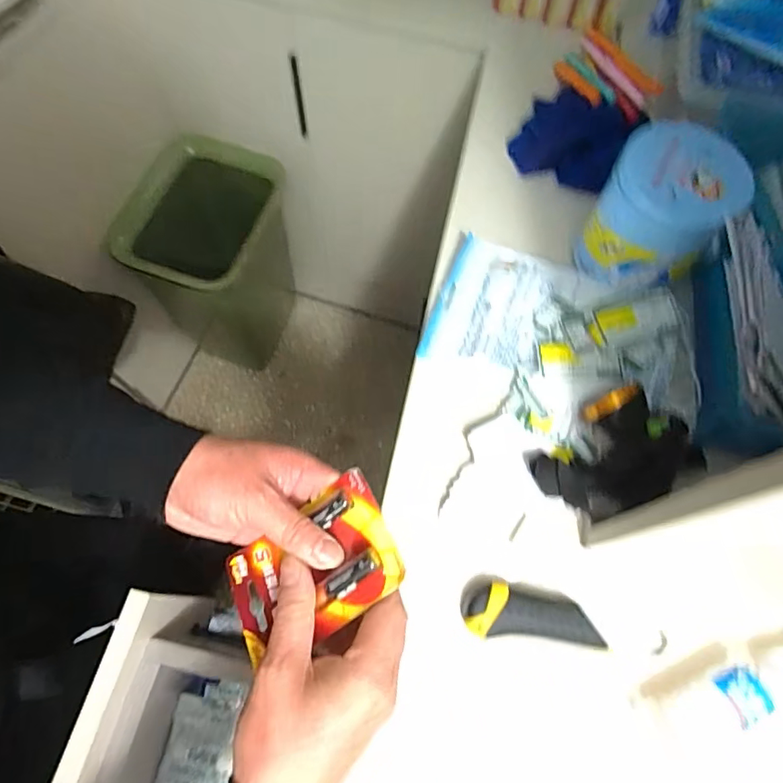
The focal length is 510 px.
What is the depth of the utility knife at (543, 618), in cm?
38.0
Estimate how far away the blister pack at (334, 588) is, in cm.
32.0
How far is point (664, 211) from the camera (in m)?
0.41
